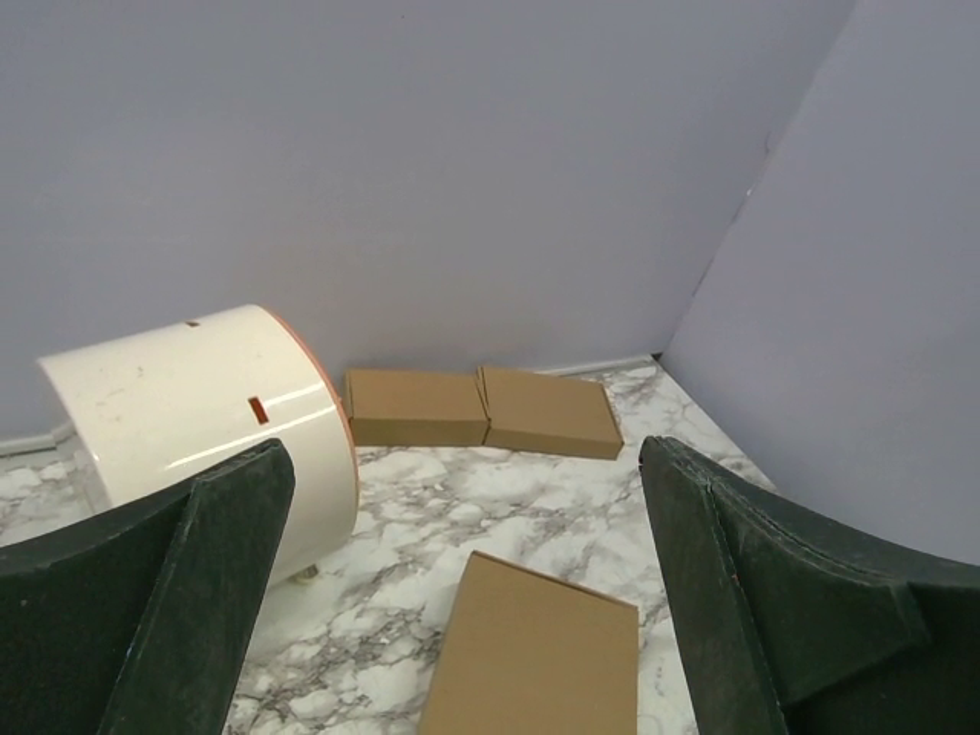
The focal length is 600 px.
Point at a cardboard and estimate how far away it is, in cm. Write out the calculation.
Location: (395, 406)
Edge pixels: (416, 372), (416, 444)
Apparent span = 444 - 372 = 72 px
True span ≈ 9.9 cm
Depth = focal length × true span / apparent span = 600 × 9.9 / 72 = 82.5 cm
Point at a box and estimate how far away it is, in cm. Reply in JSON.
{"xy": [539, 659], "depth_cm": 54.0}
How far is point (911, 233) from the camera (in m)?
0.759
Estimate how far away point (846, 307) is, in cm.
84.0
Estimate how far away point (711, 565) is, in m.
0.104
